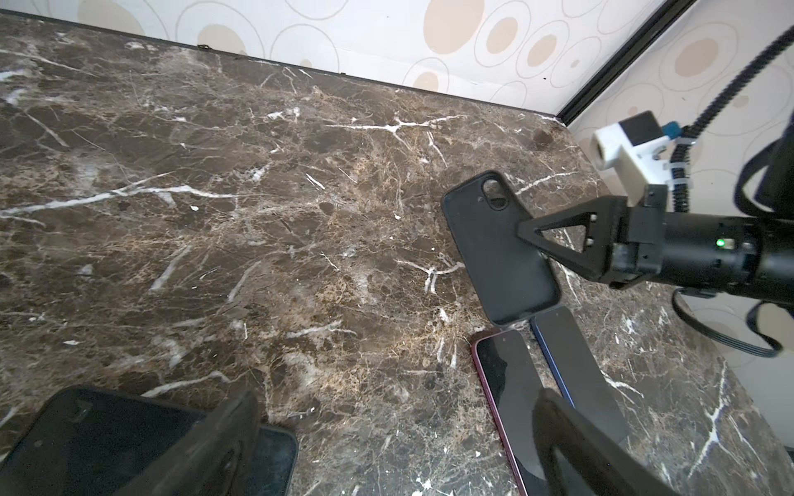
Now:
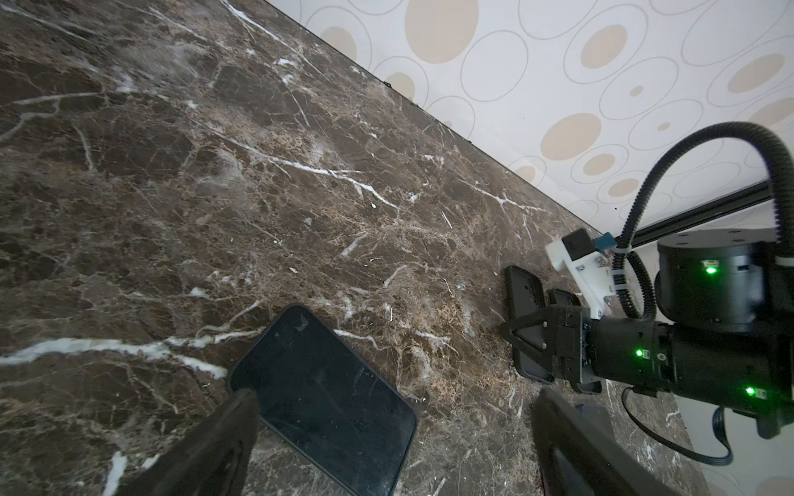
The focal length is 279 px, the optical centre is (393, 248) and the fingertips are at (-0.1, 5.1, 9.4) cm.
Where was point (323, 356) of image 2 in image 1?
[127, 436]
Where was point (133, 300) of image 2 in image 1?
out of view
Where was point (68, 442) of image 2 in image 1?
out of view
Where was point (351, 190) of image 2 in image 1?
[154, 202]
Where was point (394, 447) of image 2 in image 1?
[267, 491]
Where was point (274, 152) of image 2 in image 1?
[9, 203]
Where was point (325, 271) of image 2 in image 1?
[127, 322]
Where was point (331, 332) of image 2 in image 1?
[137, 400]
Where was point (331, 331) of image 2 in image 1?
[140, 397]
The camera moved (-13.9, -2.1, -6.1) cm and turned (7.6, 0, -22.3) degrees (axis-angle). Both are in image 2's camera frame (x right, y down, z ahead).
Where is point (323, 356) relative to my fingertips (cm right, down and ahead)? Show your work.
Match in image 1: (127, 436)
Lens distortion: small
Corrected for the turn = (127, 436) rotated by (-7.6, 0, 22.3) degrees = (44, 364)
Shift in x = 44 - 323 = -279 px
Pixels from centre = 44 - 393 = -349 px
Depth = (focal length * move right - pixels from centre * move ahead) / shift = (279 * (-13.9) - (-349) * (-6.1)) / (-279) = (-3878.1 - 2128.9) / (-279) = -6007 / (-279) = 21.5 cm
Right of the camera ~ -5.4 cm
Down from the camera ~ 7.8 cm
Offset = (right, down, depth) - fingertips = (-5.4, 7.8, 21.5) - (-0.1, 5.1, 9.4) = (-5.3, 2.7, 12.1) cm
Between the fingers? no
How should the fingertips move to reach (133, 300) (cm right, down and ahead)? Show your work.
Match in image 1: out of view, so can't triangulate
Estimated depth ~ 17.8 cm
Right of the camera ~ -16.7 cm
Down from the camera ~ 3.2 cm
Offset = (right, down, depth) - fingertips = (-16.7, 3.2, 17.8) - (-0.1, 5.1, 9.4) = (-16.6, -1.9, 8.4) cm
Between the fingers? no
